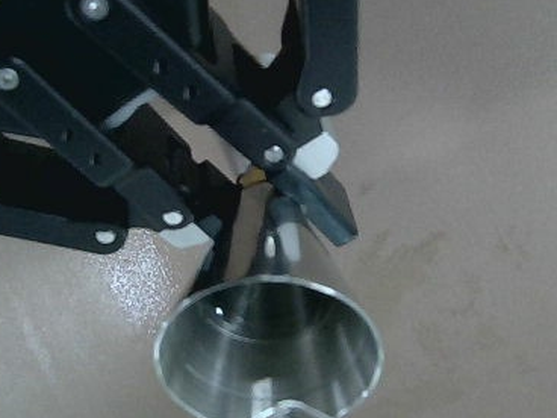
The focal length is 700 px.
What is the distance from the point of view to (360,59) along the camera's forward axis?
31.1cm

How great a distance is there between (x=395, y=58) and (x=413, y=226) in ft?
0.25

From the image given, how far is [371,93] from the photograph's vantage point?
0.32m

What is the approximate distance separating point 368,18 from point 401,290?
0.13 meters

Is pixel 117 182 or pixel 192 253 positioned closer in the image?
pixel 117 182

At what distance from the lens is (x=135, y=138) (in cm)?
15.6

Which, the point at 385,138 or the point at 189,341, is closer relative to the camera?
the point at 189,341

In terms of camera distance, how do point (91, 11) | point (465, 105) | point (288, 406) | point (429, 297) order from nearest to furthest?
point (91, 11)
point (288, 406)
point (465, 105)
point (429, 297)

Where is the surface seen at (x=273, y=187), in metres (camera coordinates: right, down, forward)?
(-0.001, -0.005, 0.169)

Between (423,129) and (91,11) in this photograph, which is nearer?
(91,11)

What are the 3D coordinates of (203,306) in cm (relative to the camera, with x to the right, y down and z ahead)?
(-1.7, 2.2, 15.7)

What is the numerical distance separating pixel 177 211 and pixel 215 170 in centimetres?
2.4

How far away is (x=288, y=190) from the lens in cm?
16.8

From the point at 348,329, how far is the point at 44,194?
78mm

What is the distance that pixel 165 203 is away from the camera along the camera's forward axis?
163mm

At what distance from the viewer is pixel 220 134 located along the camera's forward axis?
0.494 ft

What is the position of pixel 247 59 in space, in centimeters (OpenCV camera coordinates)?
(-0.7, -3.4, 15.9)

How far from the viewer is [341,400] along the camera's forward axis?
0.15 metres

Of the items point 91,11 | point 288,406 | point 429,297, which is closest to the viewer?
point 91,11

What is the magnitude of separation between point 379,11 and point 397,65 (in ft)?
0.08

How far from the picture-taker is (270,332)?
0.16 m

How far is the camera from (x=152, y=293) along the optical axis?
0.35m
